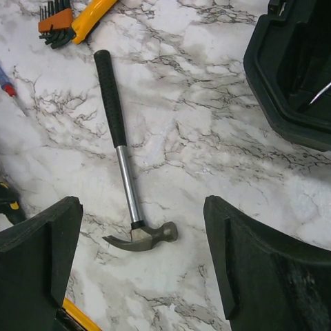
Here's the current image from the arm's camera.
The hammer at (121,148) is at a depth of 12.0 in.
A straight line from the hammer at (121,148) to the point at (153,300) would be 6.6 in long.
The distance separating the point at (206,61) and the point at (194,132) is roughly 3.1 in.
